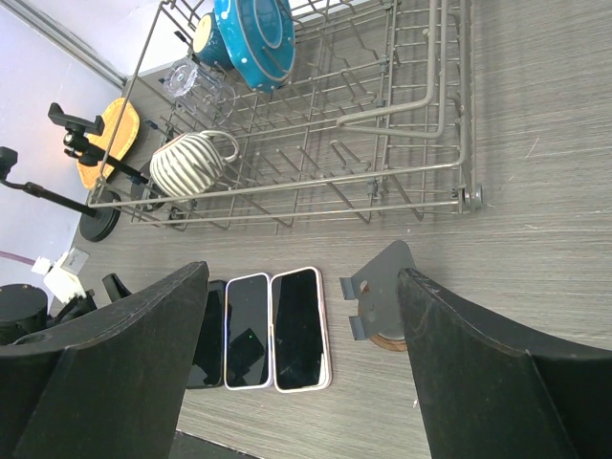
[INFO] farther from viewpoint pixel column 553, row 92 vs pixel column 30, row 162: Pixel column 30, row 162
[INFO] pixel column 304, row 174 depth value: 55.1 centimetres
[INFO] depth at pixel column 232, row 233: 59.2 centimetres
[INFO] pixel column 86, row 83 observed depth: 90.5 centimetres
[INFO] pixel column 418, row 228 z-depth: 45.4 centimetres
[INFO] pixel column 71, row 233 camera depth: 84.7 centimetres
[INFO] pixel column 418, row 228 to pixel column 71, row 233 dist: 78.0 centimetres
